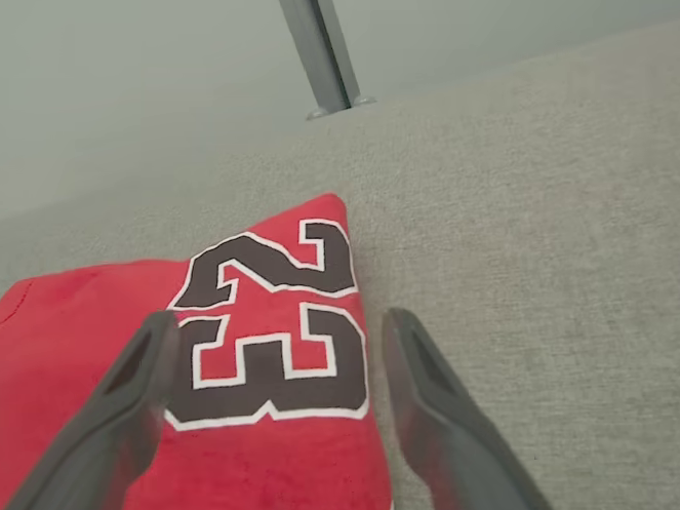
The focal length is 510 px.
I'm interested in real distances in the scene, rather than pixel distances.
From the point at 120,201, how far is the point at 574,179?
333mm

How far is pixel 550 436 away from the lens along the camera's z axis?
15.6cm

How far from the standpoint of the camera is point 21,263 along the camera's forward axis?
1.234 ft

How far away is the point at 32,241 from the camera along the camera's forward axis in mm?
408

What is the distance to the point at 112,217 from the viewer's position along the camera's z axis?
15.25 inches

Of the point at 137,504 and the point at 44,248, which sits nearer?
the point at 137,504

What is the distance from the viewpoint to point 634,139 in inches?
9.95

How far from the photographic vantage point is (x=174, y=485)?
0.151 metres

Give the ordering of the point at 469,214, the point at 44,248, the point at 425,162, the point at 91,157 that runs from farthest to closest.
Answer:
1. the point at 91,157
2. the point at 44,248
3. the point at 425,162
4. the point at 469,214

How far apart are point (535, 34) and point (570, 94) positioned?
0.412 metres

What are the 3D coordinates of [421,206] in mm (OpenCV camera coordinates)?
(39, -24, 260)

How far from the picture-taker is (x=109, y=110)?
776mm

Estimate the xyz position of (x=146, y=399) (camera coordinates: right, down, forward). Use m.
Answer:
(-0.031, 0.023, 0.078)

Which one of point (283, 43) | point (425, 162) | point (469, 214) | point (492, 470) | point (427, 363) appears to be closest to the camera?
point (492, 470)

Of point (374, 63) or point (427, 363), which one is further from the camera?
point (374, 63)

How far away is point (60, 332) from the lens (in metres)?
0.208

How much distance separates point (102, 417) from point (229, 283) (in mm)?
124

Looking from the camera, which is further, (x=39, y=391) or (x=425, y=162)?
(x=425, y=162)

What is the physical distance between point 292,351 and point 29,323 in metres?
0.151

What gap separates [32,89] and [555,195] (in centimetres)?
81.7

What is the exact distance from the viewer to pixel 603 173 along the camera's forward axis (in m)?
0.238

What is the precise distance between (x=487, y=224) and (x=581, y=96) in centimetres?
12.0

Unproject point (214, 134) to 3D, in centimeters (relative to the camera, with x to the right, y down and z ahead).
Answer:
(-19.9, -19.1, 79.3)
